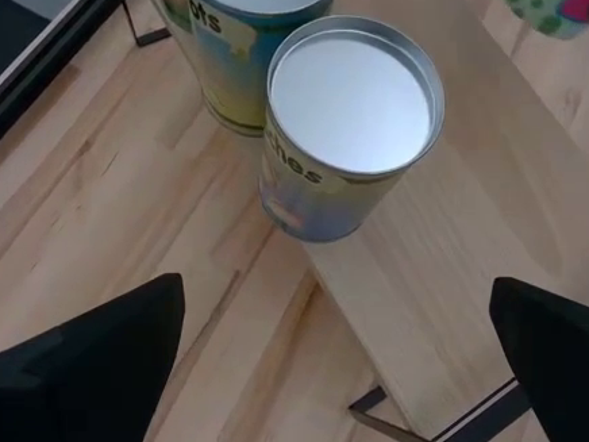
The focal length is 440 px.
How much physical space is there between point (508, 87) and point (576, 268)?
12.8 centimetres

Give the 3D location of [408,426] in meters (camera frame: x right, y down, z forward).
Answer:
(0.060, 0.108, 0.225)

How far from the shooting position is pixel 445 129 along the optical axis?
0.916 ft

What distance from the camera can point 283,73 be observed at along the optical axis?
0.535 feet

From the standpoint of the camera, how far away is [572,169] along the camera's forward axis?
0.923ft

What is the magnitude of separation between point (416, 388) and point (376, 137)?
143 millimetres

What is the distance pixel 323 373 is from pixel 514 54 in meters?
0.408

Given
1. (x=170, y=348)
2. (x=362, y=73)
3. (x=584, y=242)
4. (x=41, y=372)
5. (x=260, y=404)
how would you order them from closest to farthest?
1. (x=41, y=372)
2. (x=170, y=348)
3. (x=362, y=73)
4. (x=584, y=242)
5. (x=260, y=404)

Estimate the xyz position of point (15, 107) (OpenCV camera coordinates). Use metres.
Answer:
(-0.246, -0.100, 0.391)

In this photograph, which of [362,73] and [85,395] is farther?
[362,73]

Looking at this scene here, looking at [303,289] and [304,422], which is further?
[303,289]

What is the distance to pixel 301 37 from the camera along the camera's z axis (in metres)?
0.169

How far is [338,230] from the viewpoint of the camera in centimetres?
22.6

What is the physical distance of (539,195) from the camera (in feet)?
0.894

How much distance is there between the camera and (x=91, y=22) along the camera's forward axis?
42.7cm

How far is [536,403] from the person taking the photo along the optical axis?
3.50 inches

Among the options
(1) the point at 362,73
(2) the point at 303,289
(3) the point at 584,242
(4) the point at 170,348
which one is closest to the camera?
(4) the point at 170,348

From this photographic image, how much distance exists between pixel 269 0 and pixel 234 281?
0.824 feet

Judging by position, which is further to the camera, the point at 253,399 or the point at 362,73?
the point at 253,399

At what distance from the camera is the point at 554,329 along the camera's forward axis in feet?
0.272

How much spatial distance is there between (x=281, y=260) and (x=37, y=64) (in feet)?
0.935

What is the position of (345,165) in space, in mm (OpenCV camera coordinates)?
(18, -19, 152)

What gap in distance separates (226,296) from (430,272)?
0.188m
